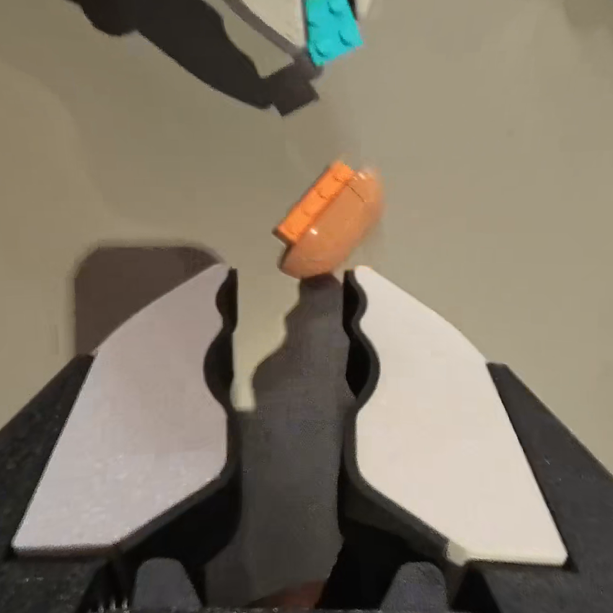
Under 11 cm from the camera, the surface at [310, 415]? Format: JSON
=> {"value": false}
Under 10 cm from the camera, the surface at [253, 566]? Format: JSON
=> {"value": false}
Under 12 cm from the camera, the surface at [141, 78]? Format: JSON
=> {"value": false}
Under 20 cm from the camera, the surface at [212, 515]? Format: JSON
=> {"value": true}
Under 12 cm from the camera, the surface at [603, 387]? Format: JSON
=> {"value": false}
Under 5 cm from the camera, the surface at [588, 458]? Format: JSON
=> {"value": false}
The surface at [532, 155] is how far from the camera in centimetres? Format: JSON
=> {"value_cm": 18.8}
